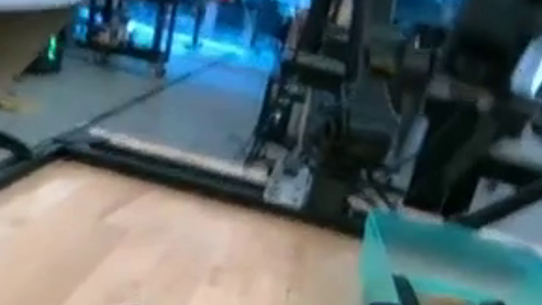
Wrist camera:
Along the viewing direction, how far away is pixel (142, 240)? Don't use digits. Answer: sixty-one centimetres
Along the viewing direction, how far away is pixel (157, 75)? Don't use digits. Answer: five hundred forty-two centimetres
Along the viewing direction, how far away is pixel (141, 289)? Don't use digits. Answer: fifty-two centimetres
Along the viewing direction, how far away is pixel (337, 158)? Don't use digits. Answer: seventy-eight centimetres
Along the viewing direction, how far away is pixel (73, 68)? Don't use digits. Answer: five hundred fifty-three centimetres
